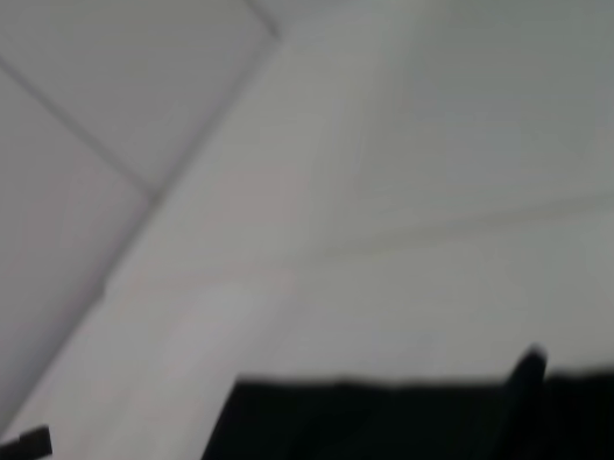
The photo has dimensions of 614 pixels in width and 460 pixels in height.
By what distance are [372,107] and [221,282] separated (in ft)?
0.82

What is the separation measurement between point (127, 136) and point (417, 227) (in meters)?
0.63

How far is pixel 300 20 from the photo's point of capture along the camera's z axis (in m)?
1.20

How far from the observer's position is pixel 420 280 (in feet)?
1.60

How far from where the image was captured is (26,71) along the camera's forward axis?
3.130ft

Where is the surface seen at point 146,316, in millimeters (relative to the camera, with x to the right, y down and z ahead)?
(-176, 95, 775)

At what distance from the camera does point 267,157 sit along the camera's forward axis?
2.877 ft

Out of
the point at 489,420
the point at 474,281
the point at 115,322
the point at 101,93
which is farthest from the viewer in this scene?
the point at 101,93

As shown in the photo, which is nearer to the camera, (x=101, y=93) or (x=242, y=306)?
(x=242, y=306)

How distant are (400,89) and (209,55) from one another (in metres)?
0.50

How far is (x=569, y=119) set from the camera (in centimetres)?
50.6

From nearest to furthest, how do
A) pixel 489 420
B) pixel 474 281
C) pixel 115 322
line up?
pixel 489 420
pixel 474 281
pixel 115 322

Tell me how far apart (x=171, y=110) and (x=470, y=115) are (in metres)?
0.61

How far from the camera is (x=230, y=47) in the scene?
3.911 feet

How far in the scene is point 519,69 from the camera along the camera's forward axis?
0.61 m

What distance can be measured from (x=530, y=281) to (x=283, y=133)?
1.754ft

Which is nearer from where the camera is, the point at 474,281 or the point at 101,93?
the point at 474,281

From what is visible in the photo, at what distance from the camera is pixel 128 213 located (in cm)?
102.5

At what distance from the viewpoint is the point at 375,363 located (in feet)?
1.50

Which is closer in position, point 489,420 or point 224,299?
point 489,420

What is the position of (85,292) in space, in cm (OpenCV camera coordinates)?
(-30.2, 8.6, 96.5)

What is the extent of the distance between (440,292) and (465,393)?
0.290ft

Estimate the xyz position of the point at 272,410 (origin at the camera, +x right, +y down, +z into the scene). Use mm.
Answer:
(-25, 128, 499)
